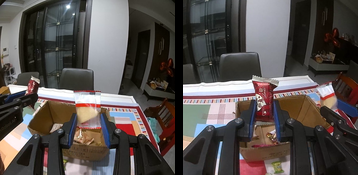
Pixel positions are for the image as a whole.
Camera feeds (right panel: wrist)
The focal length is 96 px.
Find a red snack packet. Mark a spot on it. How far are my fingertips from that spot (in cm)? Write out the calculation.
Where the fingertips would meet: at (264, 103), depth ~ 13.1 cm
Red snack packet: at (265, 98), depth ~ 11.3 cm
Ahead = object depth - fingertip depth = 11.3 - 13.1 = -1.8 cm
Right of the fingertips ~ 0.1 cm
Down from the fingertips ~ -1.0 cm
Total distance = sqrt(ahead**2 + right**2 + down**2) = sqrt((-1.8)**2 + 0.1**2 + (-1.0)**2) = 2.1 cm
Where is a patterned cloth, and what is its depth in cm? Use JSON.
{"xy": [192, 112], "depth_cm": 36.0}
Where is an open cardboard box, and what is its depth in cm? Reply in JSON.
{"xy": [304, 109], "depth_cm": 31.3}
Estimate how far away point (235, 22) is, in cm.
111.3
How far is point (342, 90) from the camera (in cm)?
66.1
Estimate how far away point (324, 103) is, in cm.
13.1
